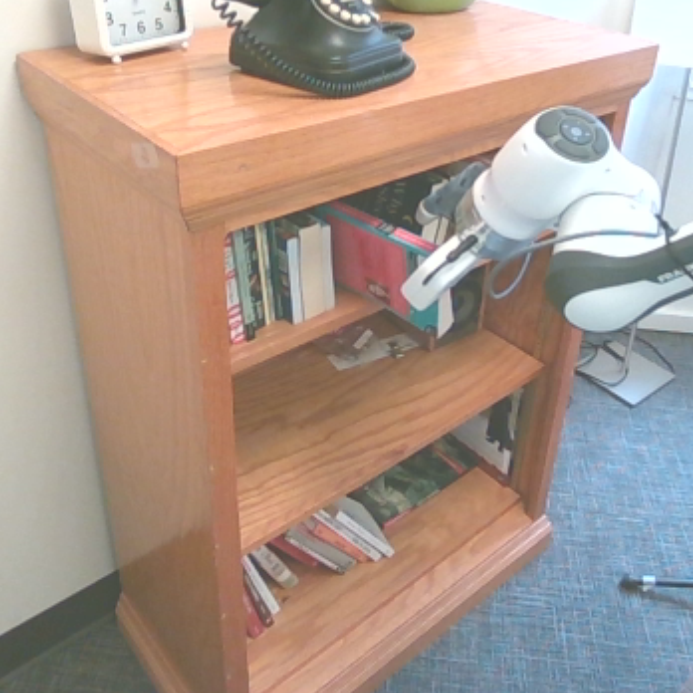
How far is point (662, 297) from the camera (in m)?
0.719
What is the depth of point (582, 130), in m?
0.748
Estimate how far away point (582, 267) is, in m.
0.729
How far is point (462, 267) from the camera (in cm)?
84.9
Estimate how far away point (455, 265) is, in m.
0.846
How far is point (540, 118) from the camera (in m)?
0.759
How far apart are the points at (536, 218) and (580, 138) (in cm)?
9.3
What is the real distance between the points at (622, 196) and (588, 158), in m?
0.069
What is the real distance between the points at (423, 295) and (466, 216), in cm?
9.8
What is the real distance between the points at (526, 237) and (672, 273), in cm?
16.9
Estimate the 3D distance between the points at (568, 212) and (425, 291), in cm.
17.3
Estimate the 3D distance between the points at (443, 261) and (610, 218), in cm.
17.2
